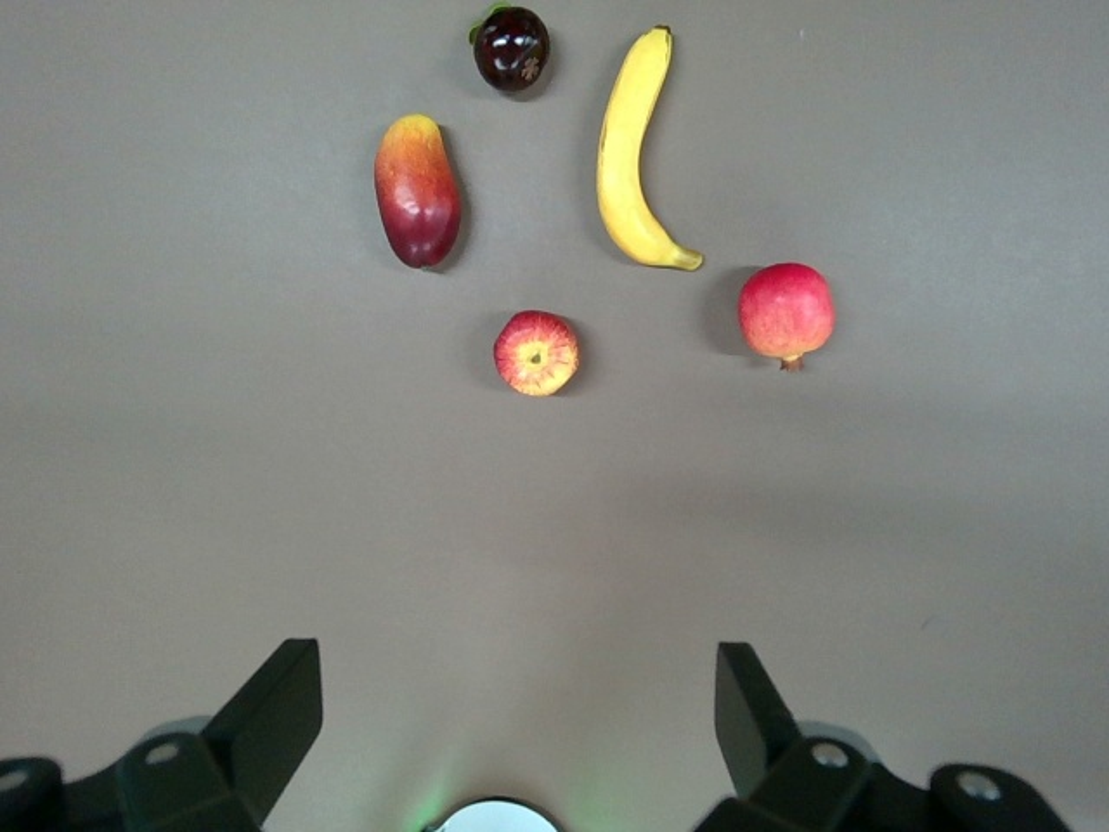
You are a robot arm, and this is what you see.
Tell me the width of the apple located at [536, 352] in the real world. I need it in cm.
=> About 7.0 cm, judging by the image.
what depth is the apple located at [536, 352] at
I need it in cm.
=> 54.9 cm from the camera.
